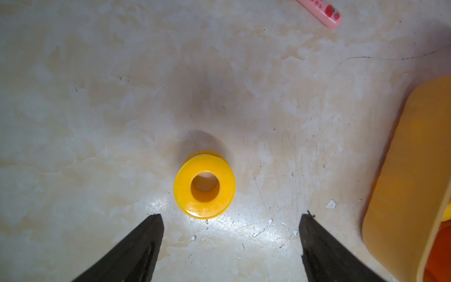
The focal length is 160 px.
Which way is the plain yellow spool at (202, 205) from the gripper, left or right? Answer in JSON. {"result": "left"}
How far must you still advance to be level with the plain yellow spool at (202, 205)? Measure in mm. Answer in JSON. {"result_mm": 40}
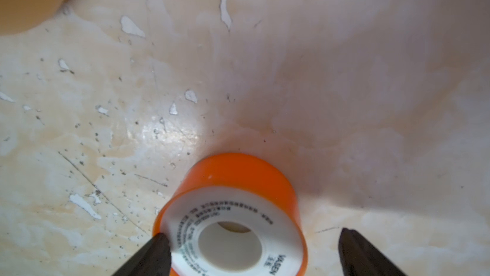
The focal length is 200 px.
Which way is the orange-rimmed white-faced spool at (227, 220) from the gripper, left or right? Answer in JSON. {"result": "left"}
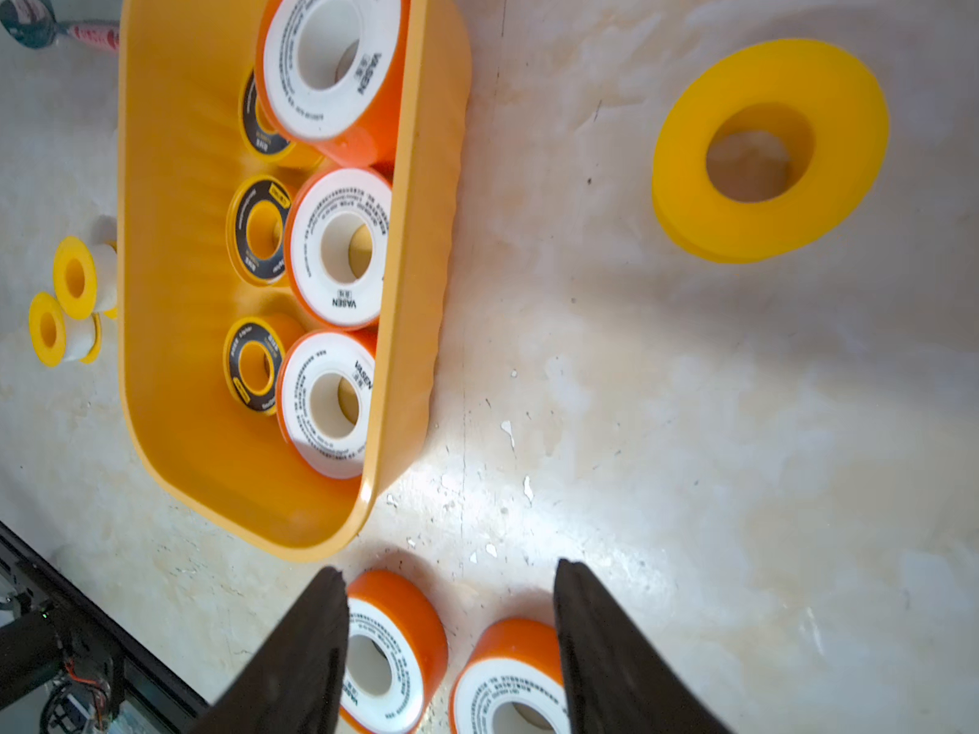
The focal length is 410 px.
Which way is the orange-rimmed sealing tape spool at (398, 646) from the gripper, left or right? Answer in JSON. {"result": "left"}
